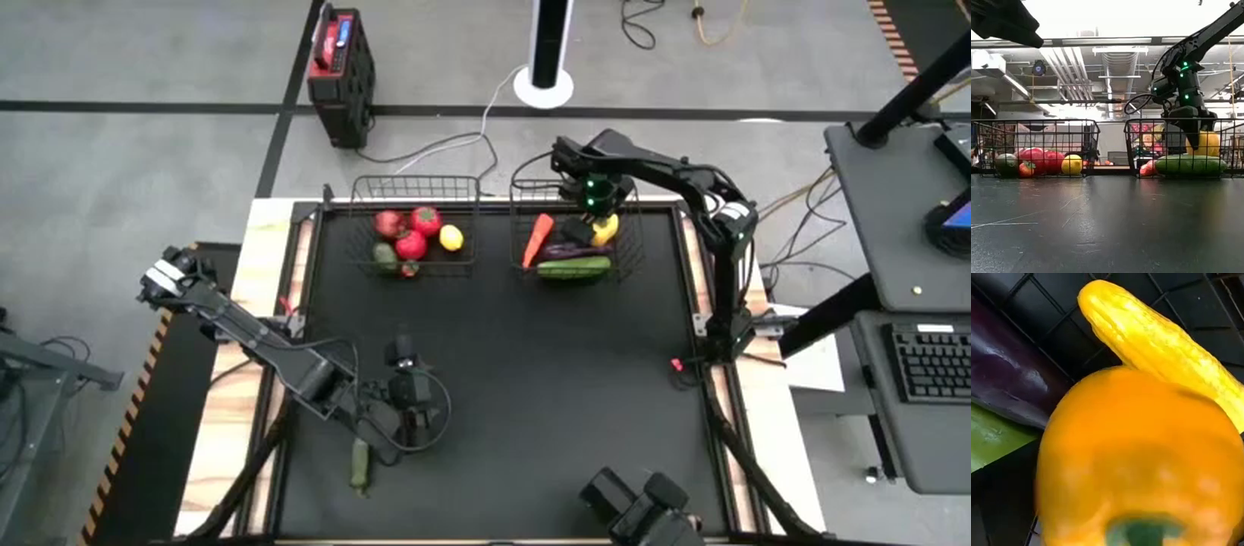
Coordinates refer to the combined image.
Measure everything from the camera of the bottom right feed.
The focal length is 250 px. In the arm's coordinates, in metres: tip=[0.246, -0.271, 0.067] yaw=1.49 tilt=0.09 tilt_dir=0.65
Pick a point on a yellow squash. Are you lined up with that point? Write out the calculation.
Yellow squash: at (1170, 340)
Going straight down, the gripper lands at: (1140, 449)
Gap right in the picture ≈ 0.019 m
Gap up in the picture ≈ 0.041 m
Picture right, in the arm's axes = (cos(yaw), sin(yaw)) = (cos(1.49), sin(1.49)) = (0.081, 0.997)
Picture up, in the arm's axes = (-sin(yaw), cos(yaw)) = (-0.997, 0.081)
Move = gap right · picture right + gap up · picture up = 0.019 · (0.081, 0.997) + 0.041 · (-0.997, 0.081) = (-0.039, 0.022) m
Target = tip + move = (0.246, -0.271) + (-0.039, 0.022) = (0.207, -0.249) m
Distance to move = √((-0.039)² + 0.022²) = 0.045 m
Lined up (within 0.02 m)? 0.045 ≥ 0.02, so no
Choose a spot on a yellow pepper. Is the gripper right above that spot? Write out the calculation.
Yellow pepper: at (1141, 455)
Going straight down, the gripper lands at: (1140, 449)
Gap right in the picture ≈ -0.006 m
Gap up in the picture ≈ 0.021 m, ignoring height (the point only appears below the landing spot because of the viewpoint)
Picture right, in the arm's axes = (cos(yaw), sin(yaw)) = (cos(1.49), sin(1.49)) = (0.081, 0.997)
Picture up, in the arm's axes = (-sin(yaw), cos(yaw)) = (-0.997, 0.081)
Move = gap right · picture right + gap up · picture up = -0.006 · (0.081, 0.997) + 0.021 · (-0.997, 0.081) = (-0.021, -0.004) m
Target = tip + move = (0.246, -0.271) + (-0.021, -0.004) = (0.225, -0.275) m
Distance to move = √((-0.021)² + (-0.004)²) = 0.021 m
Lined up (within 0.02 m)? 0.021 ≥ 0.02, so no
